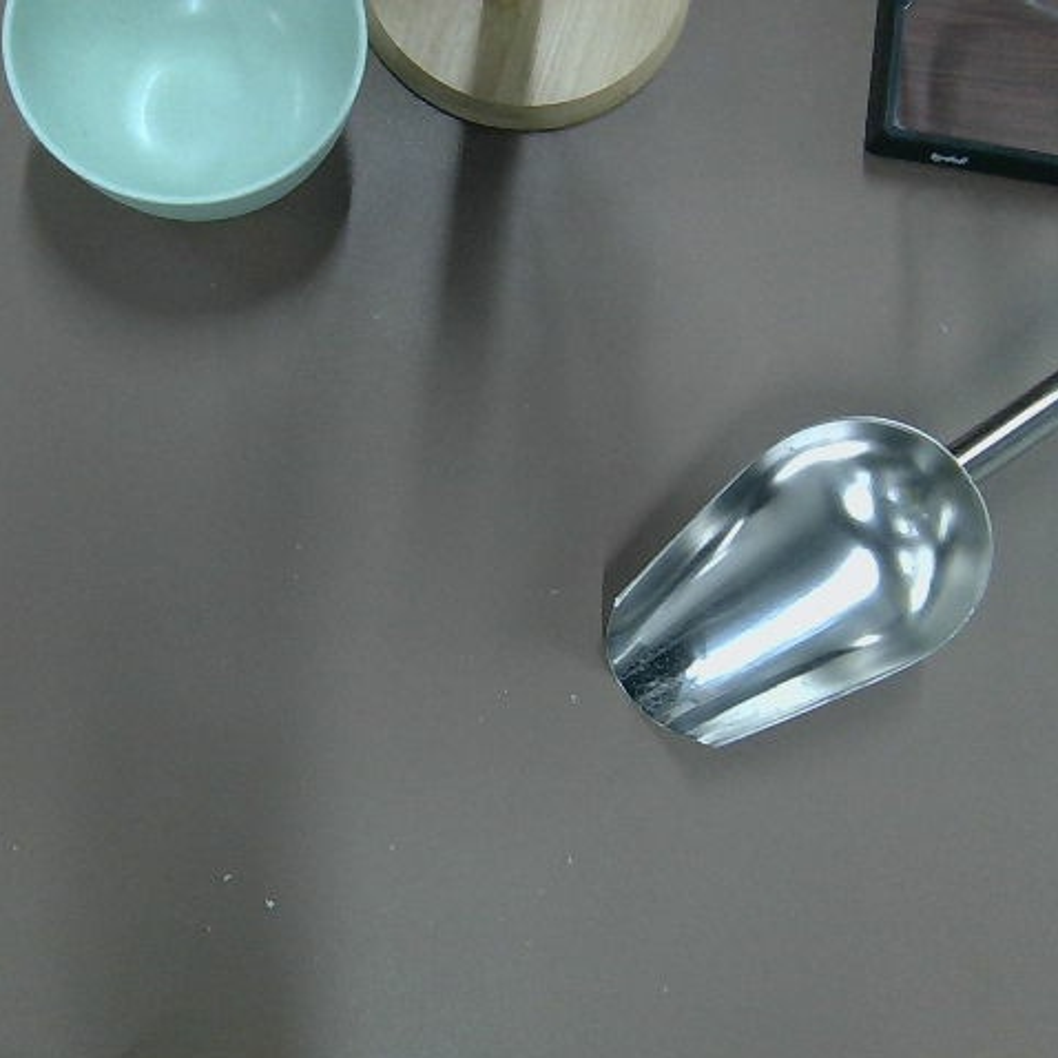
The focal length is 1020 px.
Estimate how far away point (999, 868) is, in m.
0.411
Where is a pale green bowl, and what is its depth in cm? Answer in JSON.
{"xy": [193, 109], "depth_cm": 42.3}
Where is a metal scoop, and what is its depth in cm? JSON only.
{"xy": [837, 563], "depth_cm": 40.0}
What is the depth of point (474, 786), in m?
0.405
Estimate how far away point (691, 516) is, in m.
0.423
